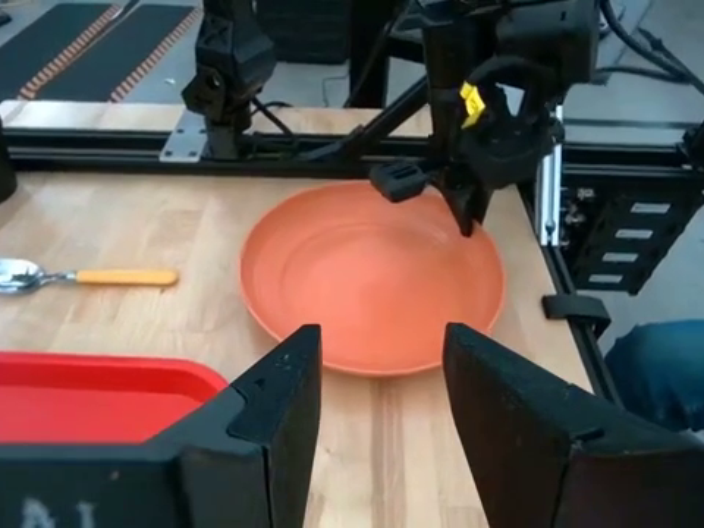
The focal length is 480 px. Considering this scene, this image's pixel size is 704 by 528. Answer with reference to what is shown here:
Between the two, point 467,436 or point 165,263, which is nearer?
point 467,436

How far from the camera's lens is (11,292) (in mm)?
444

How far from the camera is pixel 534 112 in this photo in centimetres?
38.5

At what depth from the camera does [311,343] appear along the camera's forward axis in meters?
0.094

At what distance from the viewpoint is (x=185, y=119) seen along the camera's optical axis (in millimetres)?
631

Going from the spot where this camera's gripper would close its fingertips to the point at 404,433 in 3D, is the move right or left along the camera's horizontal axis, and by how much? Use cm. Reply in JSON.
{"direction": "right", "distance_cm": 3.3}

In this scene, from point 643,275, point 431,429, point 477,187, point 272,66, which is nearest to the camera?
point 431,429

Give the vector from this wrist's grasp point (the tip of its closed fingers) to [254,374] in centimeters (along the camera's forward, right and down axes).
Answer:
(-3.1, -2.3, -0.2)

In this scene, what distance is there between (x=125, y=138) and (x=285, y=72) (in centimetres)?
233.9

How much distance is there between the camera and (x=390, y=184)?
0.416m

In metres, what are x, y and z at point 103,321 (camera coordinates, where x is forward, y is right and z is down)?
(0.428, -0.228, 0.053)

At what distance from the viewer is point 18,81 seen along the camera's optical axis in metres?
2.594

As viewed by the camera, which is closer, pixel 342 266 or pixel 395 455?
pixel 395 455

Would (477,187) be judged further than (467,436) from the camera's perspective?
Yes

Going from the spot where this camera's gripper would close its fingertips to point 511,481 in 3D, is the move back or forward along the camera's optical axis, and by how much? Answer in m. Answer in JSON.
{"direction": "back", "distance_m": 0.035}

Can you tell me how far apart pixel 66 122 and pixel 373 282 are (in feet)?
1.684

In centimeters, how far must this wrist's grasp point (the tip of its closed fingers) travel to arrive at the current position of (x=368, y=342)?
31.1

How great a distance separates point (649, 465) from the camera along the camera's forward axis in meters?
0.046

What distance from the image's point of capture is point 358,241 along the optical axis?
1.664 feet

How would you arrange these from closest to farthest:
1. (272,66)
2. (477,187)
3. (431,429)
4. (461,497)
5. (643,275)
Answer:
1. (461,497)
2. (431,429)
3. (477,187)
4. (272,66)
5. (643,275)

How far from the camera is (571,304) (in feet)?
1.466

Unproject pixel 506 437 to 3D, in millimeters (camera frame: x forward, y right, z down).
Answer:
(75, 24, 27)

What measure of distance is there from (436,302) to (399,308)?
3.6 cm

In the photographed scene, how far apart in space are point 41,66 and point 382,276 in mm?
3148

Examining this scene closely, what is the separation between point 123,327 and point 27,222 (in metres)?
0.214

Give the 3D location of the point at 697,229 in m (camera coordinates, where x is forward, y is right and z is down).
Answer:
(1.833, 1.316, -0.131)
